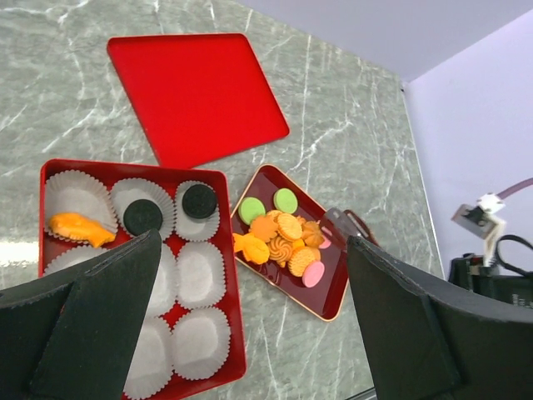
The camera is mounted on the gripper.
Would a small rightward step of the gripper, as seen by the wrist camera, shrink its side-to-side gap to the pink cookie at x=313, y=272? yes
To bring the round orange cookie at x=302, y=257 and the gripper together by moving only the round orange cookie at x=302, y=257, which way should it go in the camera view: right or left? left
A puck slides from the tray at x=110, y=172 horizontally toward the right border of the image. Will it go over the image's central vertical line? yes
